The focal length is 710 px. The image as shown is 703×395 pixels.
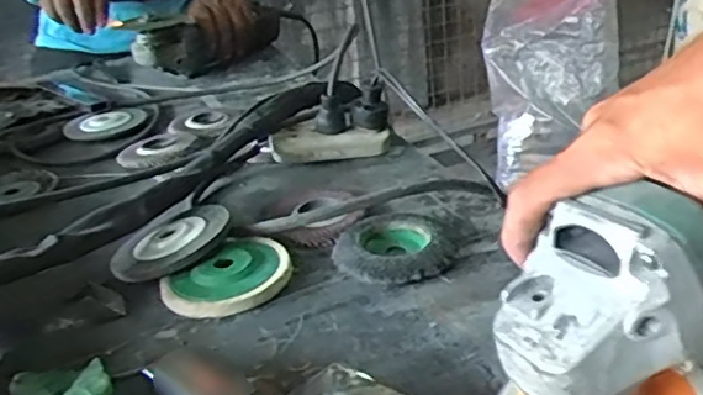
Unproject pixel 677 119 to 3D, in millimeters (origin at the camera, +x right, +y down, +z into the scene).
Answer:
(127, -30, 278)

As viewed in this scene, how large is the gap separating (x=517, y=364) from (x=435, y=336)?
0.169m

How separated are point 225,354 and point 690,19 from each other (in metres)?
2.055

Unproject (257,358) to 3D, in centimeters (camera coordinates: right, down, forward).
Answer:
(-6.0, 10.3, 45.7)

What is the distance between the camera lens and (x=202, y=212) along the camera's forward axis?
592 mm

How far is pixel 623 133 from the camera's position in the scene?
291mm

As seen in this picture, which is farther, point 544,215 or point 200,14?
point 200,14

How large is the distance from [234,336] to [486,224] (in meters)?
0.227

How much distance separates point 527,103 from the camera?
2246 millimetres

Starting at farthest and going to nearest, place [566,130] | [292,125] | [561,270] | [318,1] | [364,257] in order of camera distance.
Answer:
[318,1], [566,130], [292,125], [364,257], [561,270]

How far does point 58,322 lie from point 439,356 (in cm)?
27.6

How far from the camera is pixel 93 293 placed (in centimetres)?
52.8

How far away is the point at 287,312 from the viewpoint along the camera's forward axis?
50.0cm

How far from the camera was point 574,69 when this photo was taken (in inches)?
86.17

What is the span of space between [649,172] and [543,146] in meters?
2.005

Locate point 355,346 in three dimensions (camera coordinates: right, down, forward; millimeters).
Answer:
(3, 95, 457)

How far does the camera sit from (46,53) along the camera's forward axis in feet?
3.896

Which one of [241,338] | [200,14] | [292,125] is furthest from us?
[200,14]

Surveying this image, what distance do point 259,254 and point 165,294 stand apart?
0.074 meters

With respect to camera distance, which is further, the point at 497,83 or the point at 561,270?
the point at 497,83

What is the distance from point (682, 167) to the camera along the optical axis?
0.280 meters

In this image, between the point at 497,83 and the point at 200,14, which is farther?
the point at 497,83

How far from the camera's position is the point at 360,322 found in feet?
1.567
